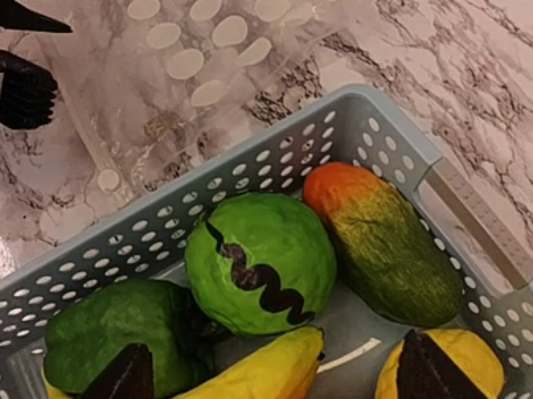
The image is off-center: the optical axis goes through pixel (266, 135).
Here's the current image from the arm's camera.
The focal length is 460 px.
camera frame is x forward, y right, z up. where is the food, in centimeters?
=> [20.3, -0.5, -5.9]
